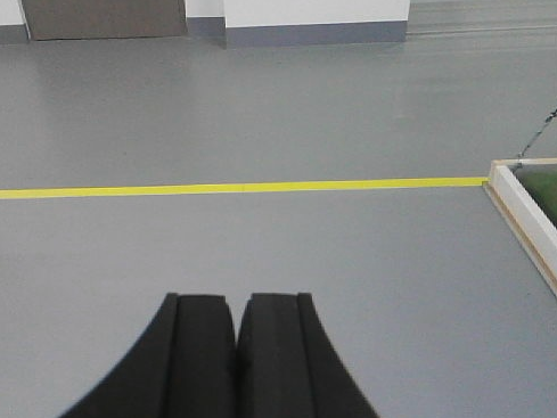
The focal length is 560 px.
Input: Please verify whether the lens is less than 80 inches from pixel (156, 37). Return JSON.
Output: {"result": false}
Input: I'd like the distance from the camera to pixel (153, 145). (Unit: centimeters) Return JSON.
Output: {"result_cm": 208.4}
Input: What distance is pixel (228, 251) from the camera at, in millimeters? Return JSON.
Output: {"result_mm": 1549}
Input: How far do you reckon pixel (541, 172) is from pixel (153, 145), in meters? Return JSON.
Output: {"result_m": 1.302}
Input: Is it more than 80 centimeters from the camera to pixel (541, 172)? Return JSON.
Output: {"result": true}
